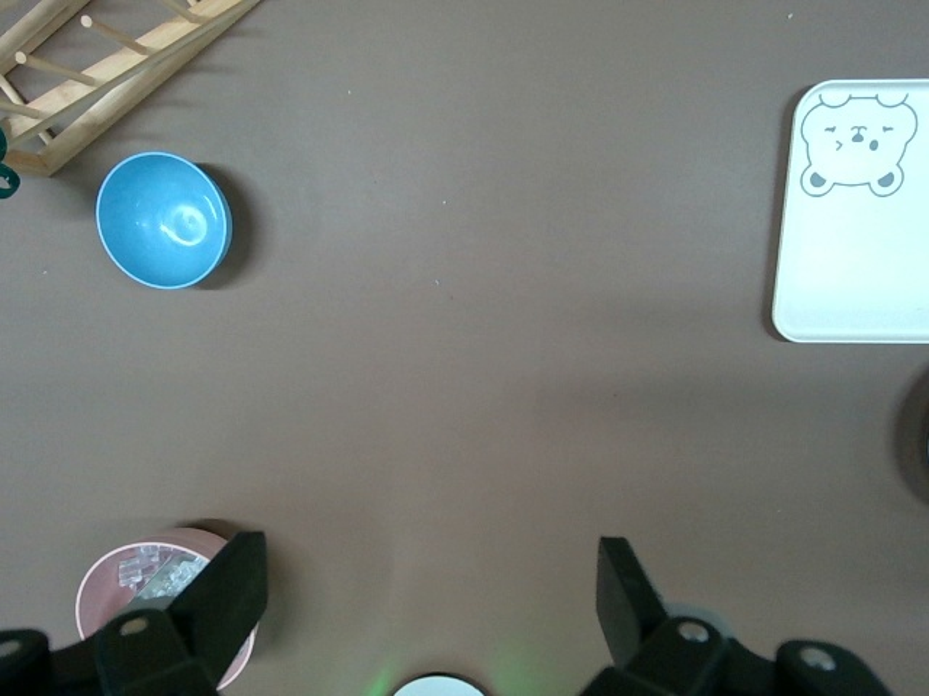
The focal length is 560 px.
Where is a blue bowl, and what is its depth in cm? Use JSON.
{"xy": [163, 210], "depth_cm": 60.0}
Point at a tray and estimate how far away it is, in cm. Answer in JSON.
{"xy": [852, 257], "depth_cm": 60.2}
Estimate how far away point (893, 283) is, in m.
0.61
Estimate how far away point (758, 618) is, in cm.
69.2
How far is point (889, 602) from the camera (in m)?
0.68
